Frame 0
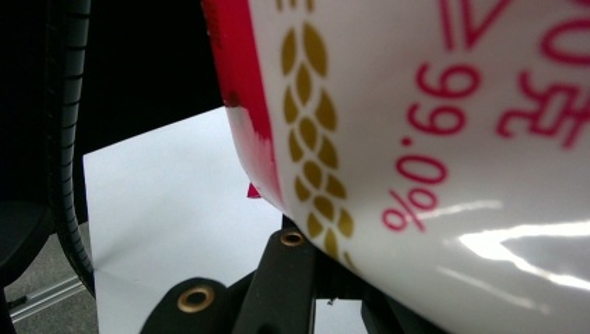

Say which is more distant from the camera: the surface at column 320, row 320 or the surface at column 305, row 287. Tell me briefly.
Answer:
the surface at column 320, row 320
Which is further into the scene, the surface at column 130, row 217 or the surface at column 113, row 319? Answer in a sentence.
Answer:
The surface at column 130, row 217 is further away.
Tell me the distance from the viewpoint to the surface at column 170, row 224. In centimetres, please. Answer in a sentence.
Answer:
It's about 25.3 cm away.
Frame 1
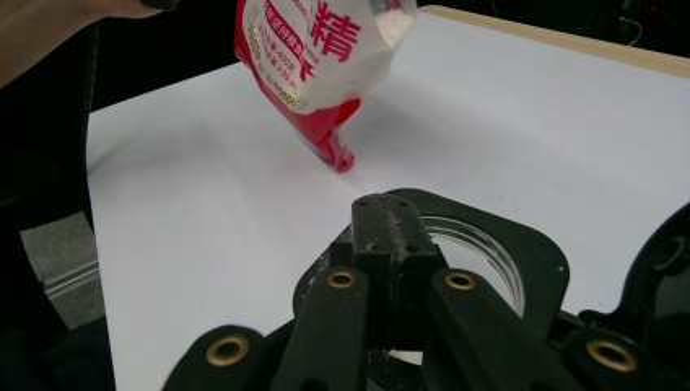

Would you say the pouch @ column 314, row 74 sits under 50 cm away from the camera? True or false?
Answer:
True
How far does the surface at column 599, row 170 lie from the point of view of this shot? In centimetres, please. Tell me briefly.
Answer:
Close to 25.5 cm.
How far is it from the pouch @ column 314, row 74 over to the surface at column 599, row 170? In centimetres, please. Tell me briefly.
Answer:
Best guess: 21.5 cm.
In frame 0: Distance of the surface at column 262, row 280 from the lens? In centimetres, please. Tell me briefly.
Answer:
Approximately 6.5 cm.
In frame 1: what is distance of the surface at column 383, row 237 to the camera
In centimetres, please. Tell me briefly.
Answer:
Looks like 8.5 cm.
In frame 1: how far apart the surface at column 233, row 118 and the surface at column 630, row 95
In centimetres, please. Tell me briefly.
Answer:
About 38.8 cm.
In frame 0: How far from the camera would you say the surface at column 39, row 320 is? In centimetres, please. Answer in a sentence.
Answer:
Its depth is about 93.0 cm.
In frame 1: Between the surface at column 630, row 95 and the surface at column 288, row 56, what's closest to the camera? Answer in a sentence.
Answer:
That would be the surface at column 288, row 56.
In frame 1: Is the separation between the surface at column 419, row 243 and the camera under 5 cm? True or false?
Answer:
False
